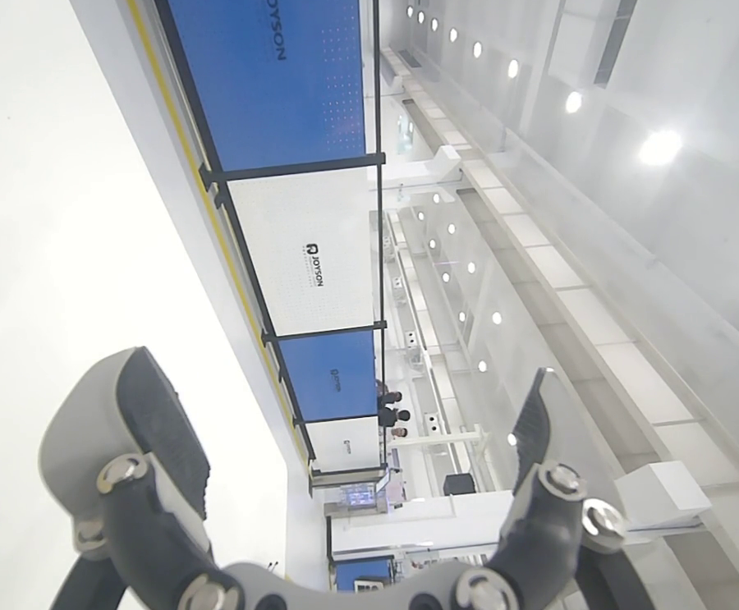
Estimate the camera's range to the spot at (592, 282). A rough figure will do. Spell it out. Three hundred eighty-two centimetres.
What depth does the camera see the spot at (52, 117) at? A rough figure will do. Spell it out. Twenty-nine centimetres.
Please verify whether the lens is less than 20 centimetres from the spot at (606, 570). Yes.
By how much does the camera's distance to the spot at (596, 96) exceed its distance to the spot at (365, 309)? A rough figure will do. Spell it out. One hundred fifteen centimetres.
Answer this for the image: the spot at (313, 376) closer to the camera than the spot at (116, 502)? No.
